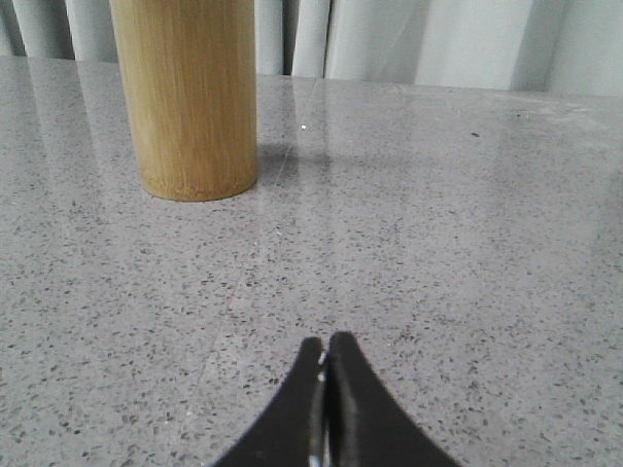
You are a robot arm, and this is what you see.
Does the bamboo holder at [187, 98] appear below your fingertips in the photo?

No.

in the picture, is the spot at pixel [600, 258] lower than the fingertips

No.

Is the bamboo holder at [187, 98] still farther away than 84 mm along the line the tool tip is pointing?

yes

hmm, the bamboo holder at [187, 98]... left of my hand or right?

The bamboo holder at [187, 98] is positioned to the gripper's left.

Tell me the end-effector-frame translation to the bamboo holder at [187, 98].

Using the gripper's own axes, the move from the fingertips to the bamboo holder at [187, 98] is 84 mm to the left, 42 mm up and 203 mm forward.

